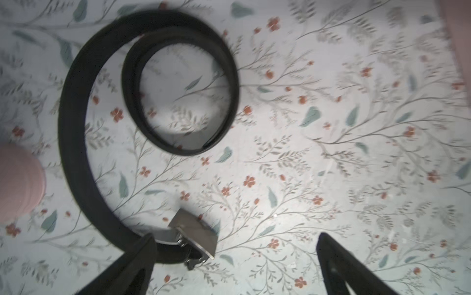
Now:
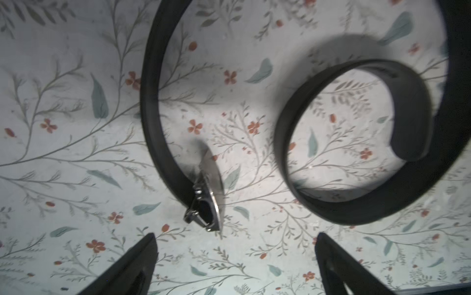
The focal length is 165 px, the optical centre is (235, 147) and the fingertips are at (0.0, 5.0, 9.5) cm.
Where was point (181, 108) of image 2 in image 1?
[174, 185]
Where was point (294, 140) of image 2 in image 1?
[257, 197]
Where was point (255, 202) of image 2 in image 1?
[236, 249]
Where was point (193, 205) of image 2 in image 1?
[189, 254]
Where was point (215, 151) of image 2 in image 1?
[200, 211]
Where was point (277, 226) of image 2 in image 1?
[259, 270]
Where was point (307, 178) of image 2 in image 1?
[274, 225]
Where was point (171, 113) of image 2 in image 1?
[168, 189]
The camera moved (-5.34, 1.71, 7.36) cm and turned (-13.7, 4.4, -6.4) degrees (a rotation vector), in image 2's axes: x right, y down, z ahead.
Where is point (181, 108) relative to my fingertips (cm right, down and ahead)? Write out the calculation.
Same point in image 1: (174, 185)
Lens distortion: small, but non-square pixels can throw off triangulation
Estimated depth ≈ 15.3 cm
Right of the camera ≈ -5.0 cm
Down from the camera ≈ -3.3 cm
From the fingertips = (right, down, depth) - fingertips = (-5.0, -3.3, 15.3) - (0.0, 5.0, 9.5) = (-5.0, -8.3, 5.8) cm
Between the fingers? no
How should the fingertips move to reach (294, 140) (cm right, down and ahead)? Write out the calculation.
Same point in image 1: (257, 197)
Lens distortion: small
Corrected for the turn = (257, 197) rotated by (13.7, -4.4, 6.4) degrees = (240, 157)
Disparity in x = 240 - 294 = -54 px
Pixels from centre = 240 - 235 = 5 px
Depth = (focal length * move right - pixels from centre * move ahead) / disparity = (165 * (-5.34) - 5 * 7.36) / (-54) = (-881.1 - 36.8) / (-54) = -917.9 / (-54) = 17.0 cm
Right of the camera = (x - centre x) * depth / focal length = (294 - 235) * 17.0 / 165 = 6.1 cm
Down from the camera = (y - centre y) * depth / focal length = (140 - 147) * 17.0 / 165 = -0.7 cm
From the fingertips = (right, down, depth) - fingertips = (6.1, -0.7, 17.0) - (0.0, 5.0, 9.5) = (6.1, -5.7, 7.5) cm
Between the fingers? no
